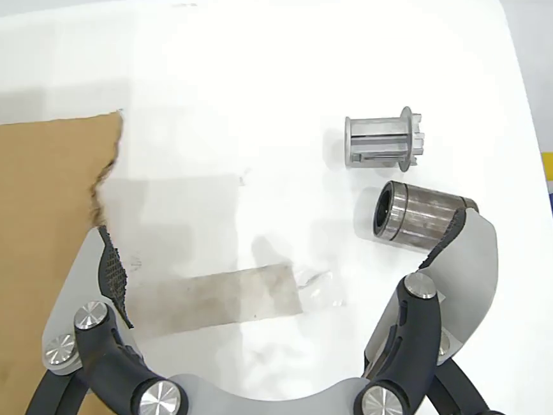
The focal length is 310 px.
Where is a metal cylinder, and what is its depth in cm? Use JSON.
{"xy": [411, 215], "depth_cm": 24.1}
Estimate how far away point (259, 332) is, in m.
0.281
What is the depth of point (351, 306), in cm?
27.9
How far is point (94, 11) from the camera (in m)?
0.350
